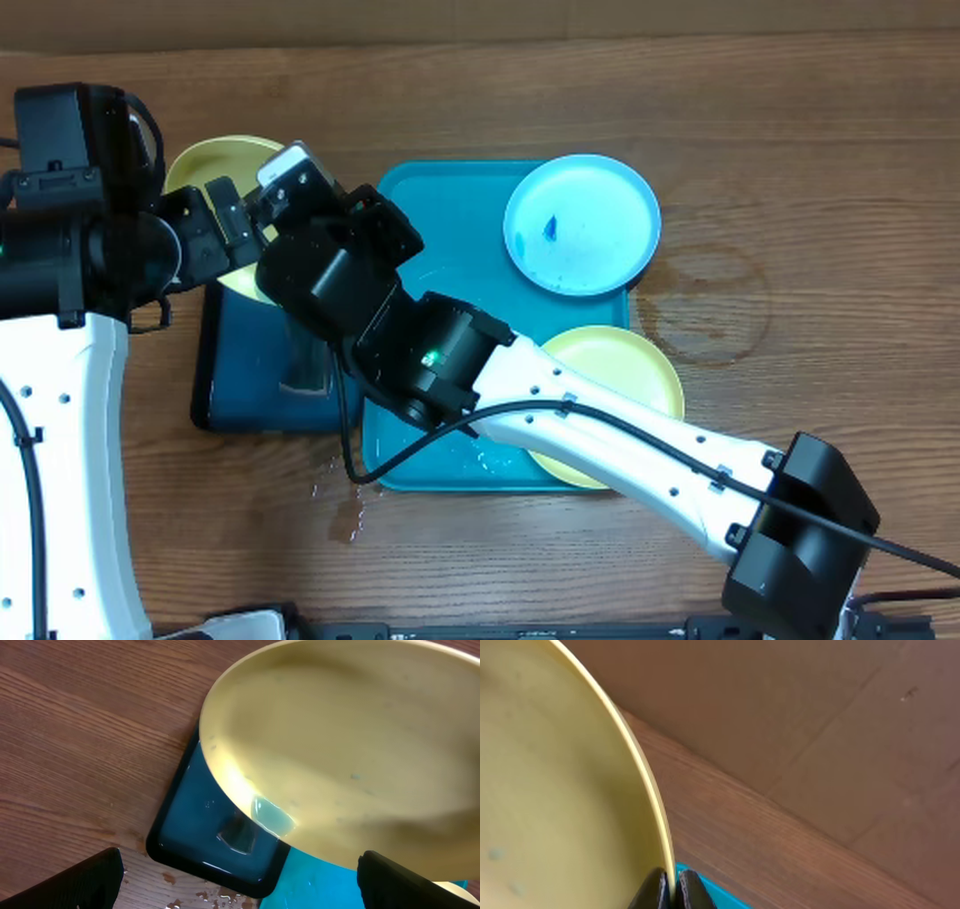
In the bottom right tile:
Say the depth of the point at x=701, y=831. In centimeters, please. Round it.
About 47 cm.

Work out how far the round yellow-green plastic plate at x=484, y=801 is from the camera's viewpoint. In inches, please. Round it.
Depth: 5 in.

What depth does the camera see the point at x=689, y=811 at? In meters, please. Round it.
It's roughly 0.48 m from the lens.

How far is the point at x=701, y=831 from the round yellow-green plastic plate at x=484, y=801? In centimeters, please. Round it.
Roughly 35 cm.

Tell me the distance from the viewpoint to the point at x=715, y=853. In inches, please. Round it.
Depth: 18 in.

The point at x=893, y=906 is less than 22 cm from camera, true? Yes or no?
No.

